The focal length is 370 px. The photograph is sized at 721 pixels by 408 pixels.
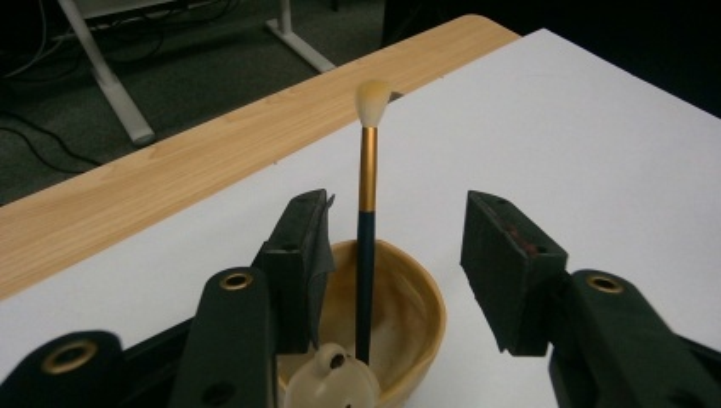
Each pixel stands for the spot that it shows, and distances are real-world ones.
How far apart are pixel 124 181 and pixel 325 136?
6.64 inches

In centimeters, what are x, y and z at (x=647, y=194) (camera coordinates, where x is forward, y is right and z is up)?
(30.7, 24.2, 0.8)

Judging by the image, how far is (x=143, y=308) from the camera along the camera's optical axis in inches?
8.66

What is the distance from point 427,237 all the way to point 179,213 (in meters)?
0.180

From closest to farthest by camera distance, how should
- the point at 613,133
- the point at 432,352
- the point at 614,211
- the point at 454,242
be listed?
the point at 432,352, the point at 454,242, the point at 614,211, the point at 613,133

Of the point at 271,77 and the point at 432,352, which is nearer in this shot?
the point at 432,352

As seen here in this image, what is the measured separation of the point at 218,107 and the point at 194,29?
1.922 feet

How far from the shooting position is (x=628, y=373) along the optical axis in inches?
1.91

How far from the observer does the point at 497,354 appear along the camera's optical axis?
0.220 metres

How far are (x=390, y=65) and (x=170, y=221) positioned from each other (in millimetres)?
294

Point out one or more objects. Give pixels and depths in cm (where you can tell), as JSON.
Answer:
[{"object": "small tan wooden cup", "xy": [408, 313], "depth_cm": 17.7}, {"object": "brush", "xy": [368, 211]}]

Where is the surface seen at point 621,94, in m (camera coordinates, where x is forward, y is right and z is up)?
(0.387, 0.278, 0.116)

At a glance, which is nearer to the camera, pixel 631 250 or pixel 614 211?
pixel 631 250

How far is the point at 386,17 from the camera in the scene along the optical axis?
136.7 centimetres

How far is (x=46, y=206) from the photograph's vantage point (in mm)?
278

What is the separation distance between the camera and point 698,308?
24.7 centimetres

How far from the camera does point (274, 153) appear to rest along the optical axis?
12.93 inches

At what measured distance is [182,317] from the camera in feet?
0.720
